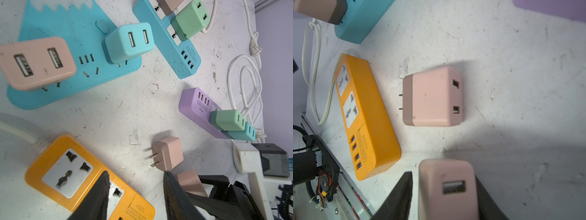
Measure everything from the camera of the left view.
Between the orange strip at (37, 170) and pixel (275, 102), which is at greater depth? -> pixel (275, 102)
Between pixel (24, 67) and pixel (173, 150), which is at greater depth? -> pixel (173, 150)
Between pixel (154, 91) and pixel (41, 83), which is at greater depth? -> pixel (154, 91)
Between pixel (31, 83) and pixel (43, 90), which is at greater depth? -> pixel (43, 90)
how far between pixel (154, 91) and the orange strip at (37, 170)
Measure in centimetres. Number only. -> 18.5
